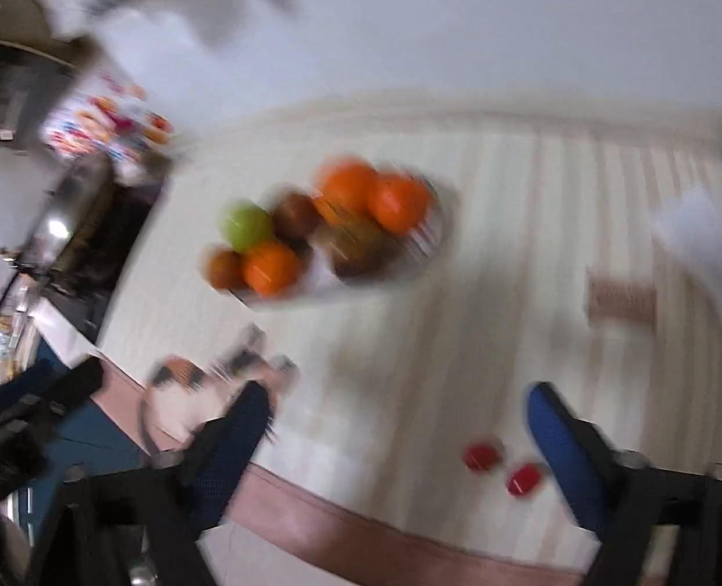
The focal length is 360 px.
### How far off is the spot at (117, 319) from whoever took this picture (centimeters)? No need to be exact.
Roughly 59 centimeters

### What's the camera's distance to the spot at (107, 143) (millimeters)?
Roughly 780 millimeters

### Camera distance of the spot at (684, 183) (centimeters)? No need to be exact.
Roughly 28 centimeters

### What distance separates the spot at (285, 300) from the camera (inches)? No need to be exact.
Roughly 17 inches

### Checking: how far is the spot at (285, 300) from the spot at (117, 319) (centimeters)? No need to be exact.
Roughly 43 centimeters

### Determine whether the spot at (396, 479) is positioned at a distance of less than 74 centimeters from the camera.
Yes

